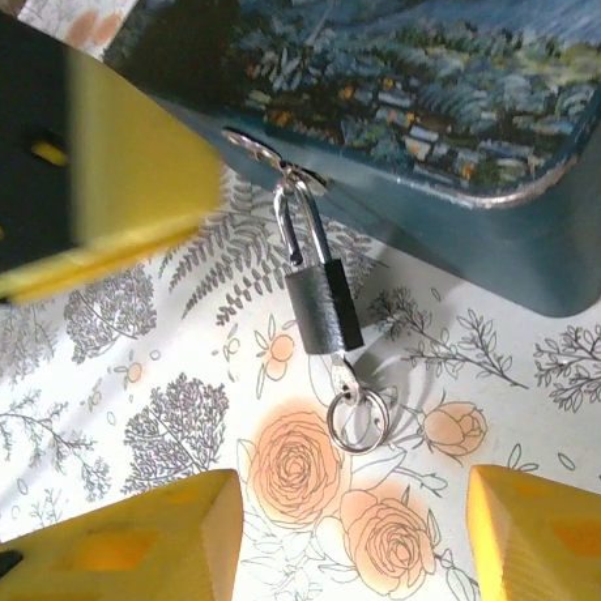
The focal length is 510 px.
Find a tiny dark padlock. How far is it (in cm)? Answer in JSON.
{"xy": [316, 286], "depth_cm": 15.3}
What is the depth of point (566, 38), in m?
0.090
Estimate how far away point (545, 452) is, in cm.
13.8
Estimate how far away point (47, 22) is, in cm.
43.0
